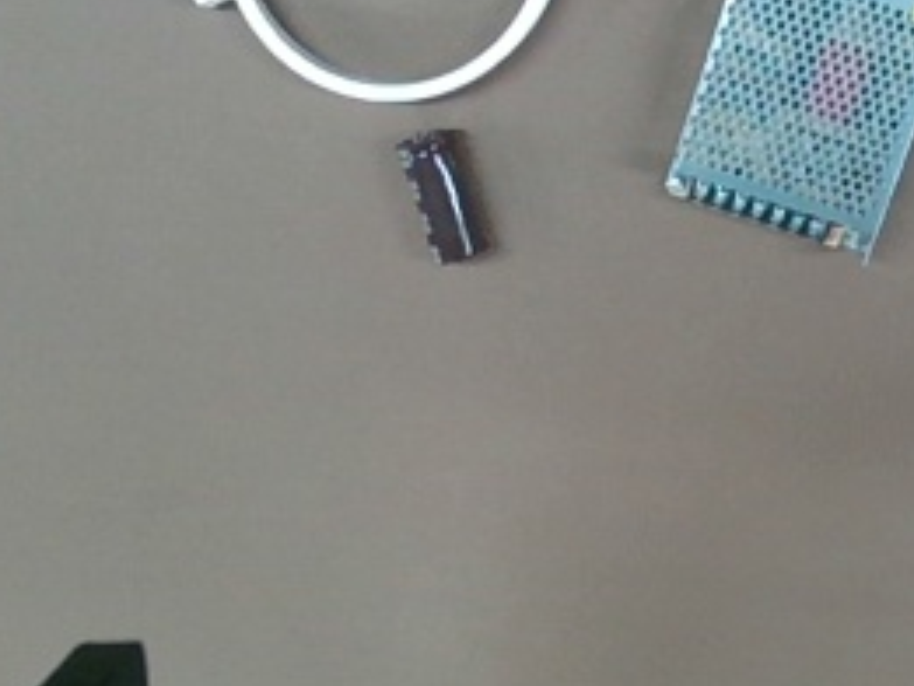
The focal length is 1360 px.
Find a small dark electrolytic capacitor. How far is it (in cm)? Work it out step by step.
Pixel: (432, 159)
Edge pixels: (428, 135), (460, 261)
Size in the image = sqrt((460 - 428)^2 + (261 - 135)^2) = 130 px
Physical size ≈ 6.2 cm
Distance from the camera = focal length * physical size / size in the image = 1360 * 6.2 / 130 = 64.9 cm
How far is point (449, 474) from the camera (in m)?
0.698
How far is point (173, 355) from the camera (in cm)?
69.4
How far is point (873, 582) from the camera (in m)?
0.698
